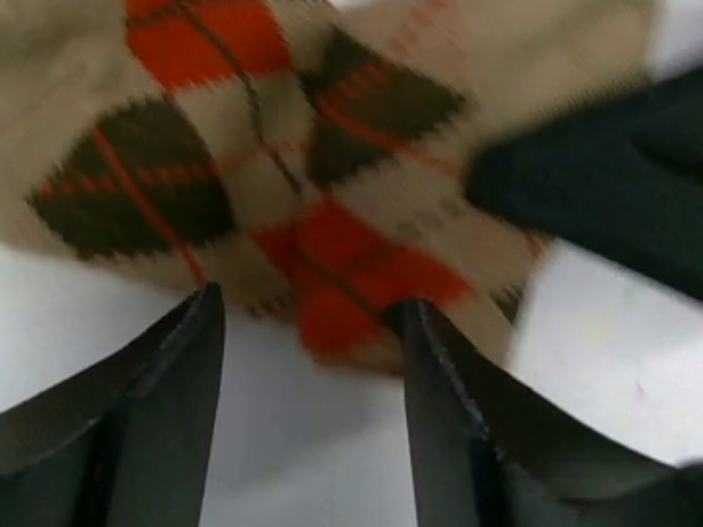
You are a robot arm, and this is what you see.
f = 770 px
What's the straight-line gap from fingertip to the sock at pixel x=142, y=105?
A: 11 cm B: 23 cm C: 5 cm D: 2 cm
C
